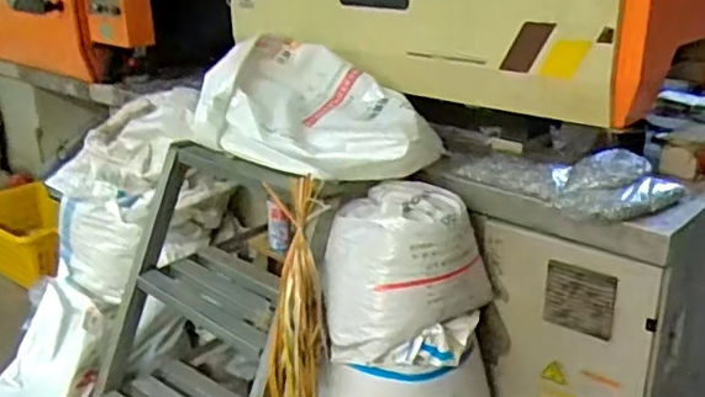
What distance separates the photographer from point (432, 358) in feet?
4.359

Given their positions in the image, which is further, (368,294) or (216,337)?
(216,337)

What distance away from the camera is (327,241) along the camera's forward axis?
1363 millimetres

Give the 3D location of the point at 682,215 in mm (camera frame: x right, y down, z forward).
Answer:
(602, 30, 1276)

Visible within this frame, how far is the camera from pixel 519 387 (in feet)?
5.037

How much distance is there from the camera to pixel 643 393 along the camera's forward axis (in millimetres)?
1362

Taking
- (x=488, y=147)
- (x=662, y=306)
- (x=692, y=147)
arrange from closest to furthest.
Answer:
(x=662, y=306), (x=692, y=147), (x=488, y=147)

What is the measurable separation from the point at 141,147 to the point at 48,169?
1030 mm

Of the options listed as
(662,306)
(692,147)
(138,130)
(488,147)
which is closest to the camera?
(662,306)

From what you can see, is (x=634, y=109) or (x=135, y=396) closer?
(x=634, y=109)

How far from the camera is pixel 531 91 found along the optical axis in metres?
1.484

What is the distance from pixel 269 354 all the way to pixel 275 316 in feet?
0.244

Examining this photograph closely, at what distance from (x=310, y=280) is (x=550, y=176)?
537 mm

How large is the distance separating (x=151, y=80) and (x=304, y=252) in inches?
55.48

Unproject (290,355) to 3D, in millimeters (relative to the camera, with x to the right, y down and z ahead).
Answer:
(-120, 305, 1354)

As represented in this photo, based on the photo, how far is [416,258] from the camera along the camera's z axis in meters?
1.307

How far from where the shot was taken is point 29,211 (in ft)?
8.589

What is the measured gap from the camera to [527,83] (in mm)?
1481

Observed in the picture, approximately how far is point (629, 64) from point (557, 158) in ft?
1.281

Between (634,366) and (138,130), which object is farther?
(138,130)

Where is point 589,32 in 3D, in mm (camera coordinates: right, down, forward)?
(448, -314, 1321)

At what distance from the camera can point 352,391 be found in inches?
54.41

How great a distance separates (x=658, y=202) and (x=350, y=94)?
686mm
